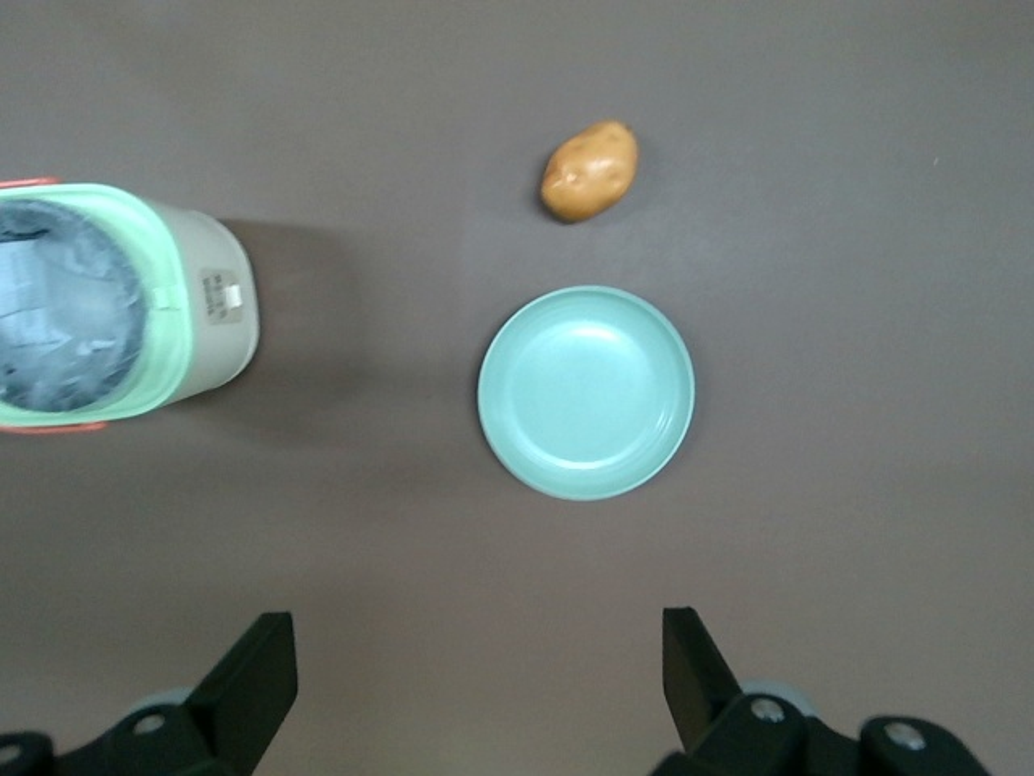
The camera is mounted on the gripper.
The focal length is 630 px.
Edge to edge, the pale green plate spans 20.2 cm.
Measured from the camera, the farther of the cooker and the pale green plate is the pale green plate.
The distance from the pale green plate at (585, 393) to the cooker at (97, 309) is 39.0 cm.
